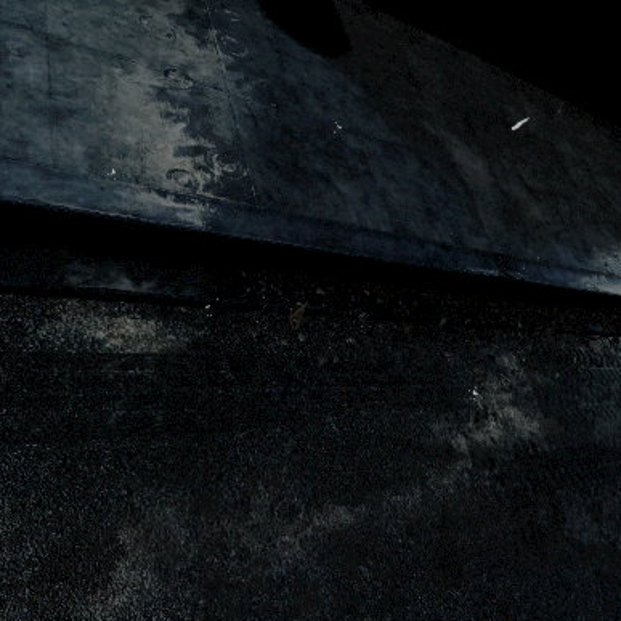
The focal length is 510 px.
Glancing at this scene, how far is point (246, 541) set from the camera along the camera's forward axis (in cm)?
275

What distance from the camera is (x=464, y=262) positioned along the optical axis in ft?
15.5

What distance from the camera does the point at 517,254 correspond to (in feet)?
17.4

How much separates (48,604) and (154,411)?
1.06 m

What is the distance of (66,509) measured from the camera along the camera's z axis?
2.55 m

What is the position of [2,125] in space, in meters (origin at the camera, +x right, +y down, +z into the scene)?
(-1.75, -1.04, 3.47)

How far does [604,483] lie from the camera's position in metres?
4.18

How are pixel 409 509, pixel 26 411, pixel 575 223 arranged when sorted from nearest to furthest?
1. pixel 26 411
2. pixel 409 509
3. pixel 575 223

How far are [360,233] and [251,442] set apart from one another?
6.55 feet

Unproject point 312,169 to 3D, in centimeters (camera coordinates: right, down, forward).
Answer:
(5, -116, 456)

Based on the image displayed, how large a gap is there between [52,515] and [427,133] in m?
5.14

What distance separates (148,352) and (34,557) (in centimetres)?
124

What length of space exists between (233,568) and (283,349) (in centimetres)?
150

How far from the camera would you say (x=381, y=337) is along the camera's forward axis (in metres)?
4.11

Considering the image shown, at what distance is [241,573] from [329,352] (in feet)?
5.49

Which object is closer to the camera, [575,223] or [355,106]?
[355,106]

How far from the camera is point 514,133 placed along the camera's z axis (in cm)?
709

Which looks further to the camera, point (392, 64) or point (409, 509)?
point (392, 64)

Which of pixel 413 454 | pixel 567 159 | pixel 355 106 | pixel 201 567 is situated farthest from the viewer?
pixel 567 159

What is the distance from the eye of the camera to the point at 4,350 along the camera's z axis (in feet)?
9.58

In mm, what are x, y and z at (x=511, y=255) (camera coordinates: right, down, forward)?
(2066, -557, 5159)

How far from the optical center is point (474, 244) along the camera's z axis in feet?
16.5

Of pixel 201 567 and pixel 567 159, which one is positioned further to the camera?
pixel 567 159
